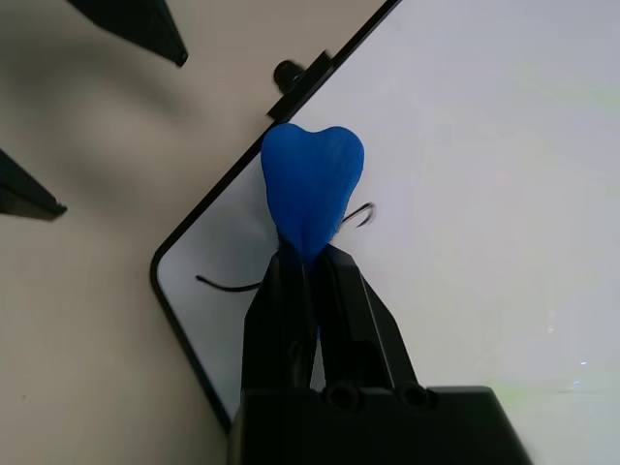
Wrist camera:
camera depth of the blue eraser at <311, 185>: 4.7 inches
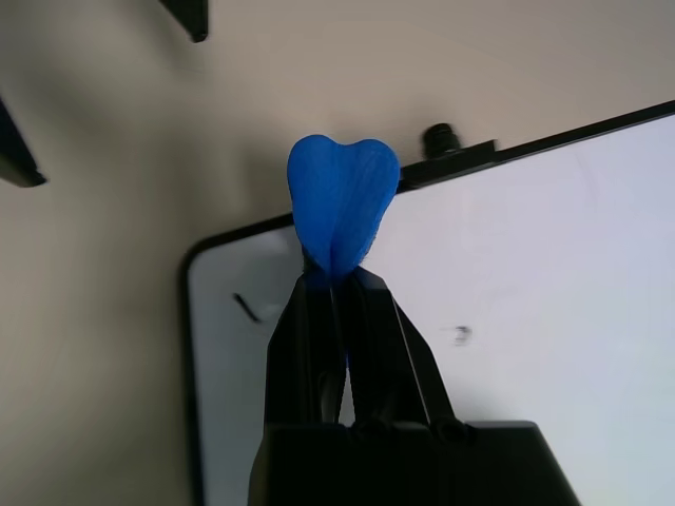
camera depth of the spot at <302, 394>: 2.9 inches
